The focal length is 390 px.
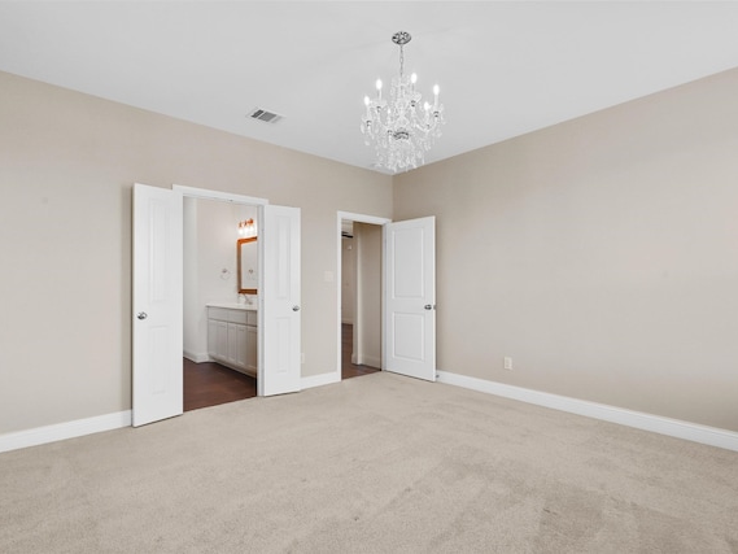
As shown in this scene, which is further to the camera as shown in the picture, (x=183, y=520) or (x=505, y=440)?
(x=505, y=440)

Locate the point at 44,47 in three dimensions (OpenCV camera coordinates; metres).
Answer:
(-2.25, -1.59, 2.65)

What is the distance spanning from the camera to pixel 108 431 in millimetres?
3240

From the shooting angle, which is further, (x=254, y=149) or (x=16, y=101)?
(x=254, y=149)

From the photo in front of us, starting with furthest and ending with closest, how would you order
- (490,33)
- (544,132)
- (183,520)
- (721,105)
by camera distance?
(544,132) → (721,105) → (490,33) → (183,520)

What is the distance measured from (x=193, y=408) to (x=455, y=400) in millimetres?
2709

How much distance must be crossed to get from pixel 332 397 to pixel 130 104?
347 cm

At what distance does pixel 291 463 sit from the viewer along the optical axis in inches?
105

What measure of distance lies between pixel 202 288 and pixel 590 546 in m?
5.95

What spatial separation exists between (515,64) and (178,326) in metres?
3.62

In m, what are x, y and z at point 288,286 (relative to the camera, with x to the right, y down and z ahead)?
(-0.94, 0.11, 4.52)

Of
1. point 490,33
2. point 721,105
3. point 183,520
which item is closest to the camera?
point 183,520

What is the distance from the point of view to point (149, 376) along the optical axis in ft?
11.3

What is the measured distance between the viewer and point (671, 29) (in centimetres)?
257

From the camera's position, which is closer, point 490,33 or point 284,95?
point 490,33

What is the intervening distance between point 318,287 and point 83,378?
2.53 m

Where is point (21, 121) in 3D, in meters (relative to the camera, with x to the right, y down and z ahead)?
(-2.70, -1.21, 2.96)

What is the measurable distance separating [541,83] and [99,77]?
3540 millimetres

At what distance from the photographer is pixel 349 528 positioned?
197cm

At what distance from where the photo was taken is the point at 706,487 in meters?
2.45

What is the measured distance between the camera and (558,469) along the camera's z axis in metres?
2.65

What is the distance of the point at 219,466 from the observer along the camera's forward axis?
2.63 m

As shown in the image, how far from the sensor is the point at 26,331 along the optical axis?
9.62 ft
